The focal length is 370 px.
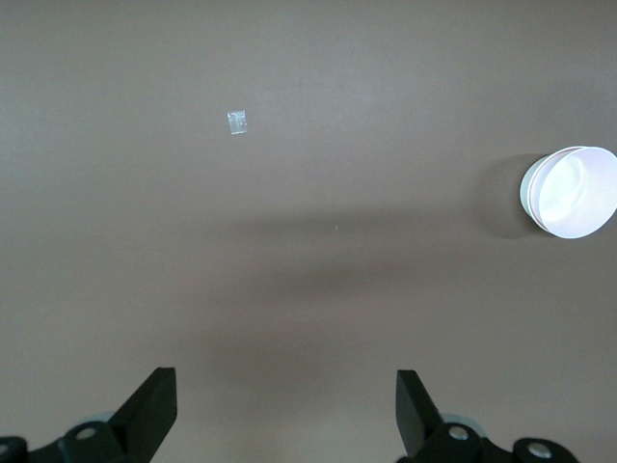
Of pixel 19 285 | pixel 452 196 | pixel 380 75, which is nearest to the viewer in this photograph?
pixel 380 75

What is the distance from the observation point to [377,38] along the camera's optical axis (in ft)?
1.609

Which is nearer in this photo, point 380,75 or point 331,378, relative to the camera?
point 380,75

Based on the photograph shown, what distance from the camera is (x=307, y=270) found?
0.570 metres

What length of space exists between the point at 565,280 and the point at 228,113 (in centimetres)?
55.6

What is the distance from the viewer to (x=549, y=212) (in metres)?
0.530

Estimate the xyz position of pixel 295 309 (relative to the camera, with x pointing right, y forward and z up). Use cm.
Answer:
(-2.5, 58.6, -11.5)

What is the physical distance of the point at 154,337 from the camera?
60.5cm

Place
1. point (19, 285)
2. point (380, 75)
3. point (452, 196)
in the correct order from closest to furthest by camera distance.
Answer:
point (380, 75) → point (452, 196) → point (19, 285)

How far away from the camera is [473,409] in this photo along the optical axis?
0.617 meters

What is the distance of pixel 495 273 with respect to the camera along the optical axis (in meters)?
0.561

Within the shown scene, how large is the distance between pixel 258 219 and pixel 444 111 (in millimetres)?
302

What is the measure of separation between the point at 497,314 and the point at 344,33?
1.539ft

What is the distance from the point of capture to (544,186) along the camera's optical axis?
521 millimetres

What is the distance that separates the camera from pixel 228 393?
62.6 centimetres

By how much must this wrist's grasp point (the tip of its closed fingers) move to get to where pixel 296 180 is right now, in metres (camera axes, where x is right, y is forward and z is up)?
(-0.011, 0.375, 0.141)

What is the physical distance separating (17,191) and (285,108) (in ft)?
1.384

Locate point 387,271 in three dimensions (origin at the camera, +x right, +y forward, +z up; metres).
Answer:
(0.114, 0.566, -0.054)

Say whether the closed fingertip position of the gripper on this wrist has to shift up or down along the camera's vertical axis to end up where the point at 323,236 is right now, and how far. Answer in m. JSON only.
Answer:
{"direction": "up", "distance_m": 0.061}

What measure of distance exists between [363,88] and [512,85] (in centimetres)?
19.9

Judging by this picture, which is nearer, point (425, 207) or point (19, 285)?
point (425, 207)

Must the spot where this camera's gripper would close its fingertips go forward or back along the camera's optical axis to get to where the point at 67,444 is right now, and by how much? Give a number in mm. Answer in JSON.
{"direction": "back", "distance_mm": 65}

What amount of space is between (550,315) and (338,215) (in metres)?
0.366

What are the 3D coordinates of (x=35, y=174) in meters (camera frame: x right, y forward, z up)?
(-0.409, 0.549, 0.091)

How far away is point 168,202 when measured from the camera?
1.810ft

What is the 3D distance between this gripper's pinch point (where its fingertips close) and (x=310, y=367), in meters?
0.471

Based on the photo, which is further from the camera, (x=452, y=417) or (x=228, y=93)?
(x=452, y=417)
